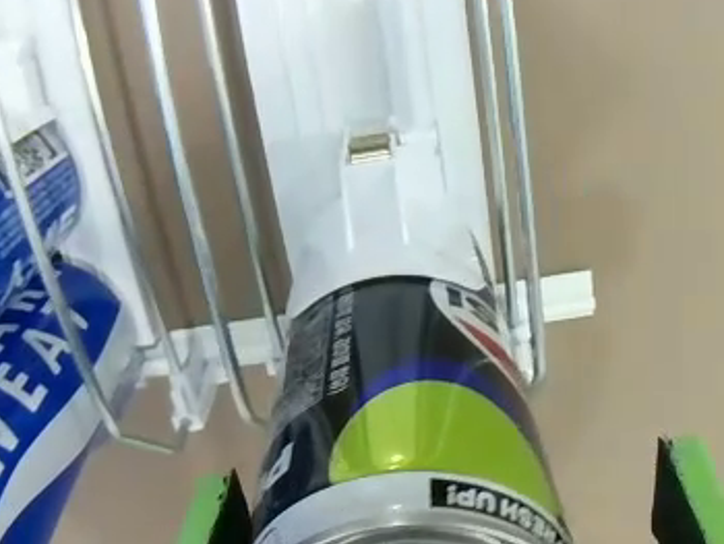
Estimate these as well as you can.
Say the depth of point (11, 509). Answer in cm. 15.1 centimetres
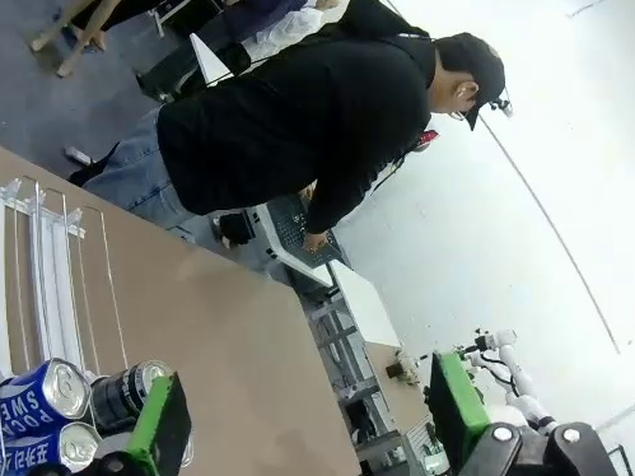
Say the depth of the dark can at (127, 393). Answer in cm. 40.0 centimetres
